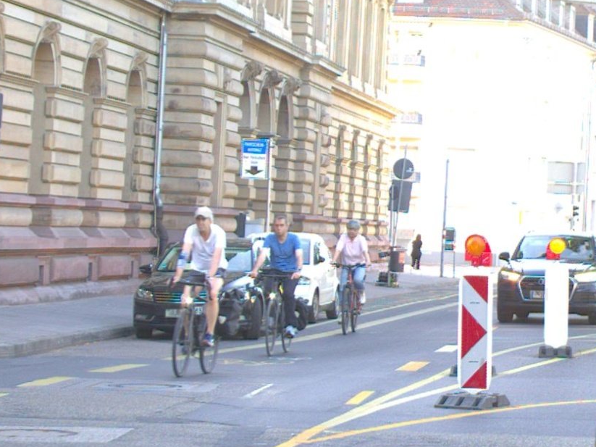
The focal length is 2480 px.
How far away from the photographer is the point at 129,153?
149ft

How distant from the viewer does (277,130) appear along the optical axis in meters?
56.9

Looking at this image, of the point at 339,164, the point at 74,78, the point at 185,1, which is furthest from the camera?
the point at 339,164

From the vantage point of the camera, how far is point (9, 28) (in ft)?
124

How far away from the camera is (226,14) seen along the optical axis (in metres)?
49.3

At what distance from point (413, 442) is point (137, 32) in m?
28.3

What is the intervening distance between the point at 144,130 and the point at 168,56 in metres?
1.77

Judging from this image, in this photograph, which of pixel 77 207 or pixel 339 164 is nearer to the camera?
pixel 77 207

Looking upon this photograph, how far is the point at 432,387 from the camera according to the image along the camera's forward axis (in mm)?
24136

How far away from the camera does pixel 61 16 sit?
40.2 m

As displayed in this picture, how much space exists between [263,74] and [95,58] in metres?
11.0

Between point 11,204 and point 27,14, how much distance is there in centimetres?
288

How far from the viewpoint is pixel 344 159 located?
65.9 m

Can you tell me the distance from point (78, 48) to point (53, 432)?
23.9 meters

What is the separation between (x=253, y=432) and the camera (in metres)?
18.2

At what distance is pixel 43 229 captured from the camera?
3912 centimetres

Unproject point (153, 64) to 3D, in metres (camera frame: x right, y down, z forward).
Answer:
(-2.71, -2.97, 46.81)

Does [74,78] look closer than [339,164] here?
Yes

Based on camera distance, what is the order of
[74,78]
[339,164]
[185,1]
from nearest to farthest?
[74,78]
[185,1]
[339,164]

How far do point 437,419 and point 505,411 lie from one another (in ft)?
4.66

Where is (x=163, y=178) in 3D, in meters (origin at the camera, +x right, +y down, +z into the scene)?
(-2.62, -0.86, 48.40)

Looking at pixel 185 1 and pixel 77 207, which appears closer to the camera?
pixel 77 207

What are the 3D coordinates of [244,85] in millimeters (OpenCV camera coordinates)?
(-1106, -2828, 51328)
